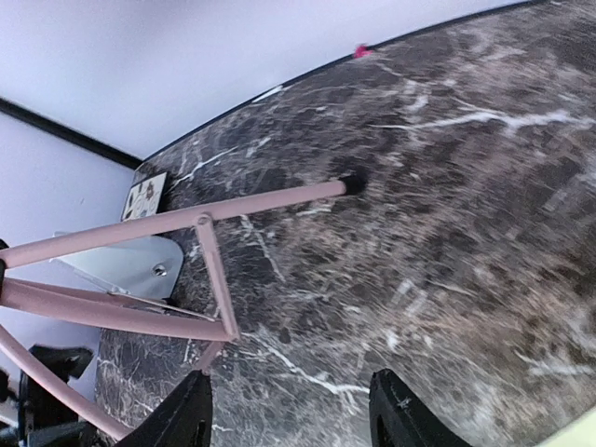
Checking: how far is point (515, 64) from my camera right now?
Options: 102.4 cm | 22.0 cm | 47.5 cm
22.0 cm
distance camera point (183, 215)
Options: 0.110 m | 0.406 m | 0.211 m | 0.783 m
0.211 m
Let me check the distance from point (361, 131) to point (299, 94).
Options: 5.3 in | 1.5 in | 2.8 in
5.3 in
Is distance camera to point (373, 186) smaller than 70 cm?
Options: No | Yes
Yes
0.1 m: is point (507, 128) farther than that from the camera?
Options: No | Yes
Yes
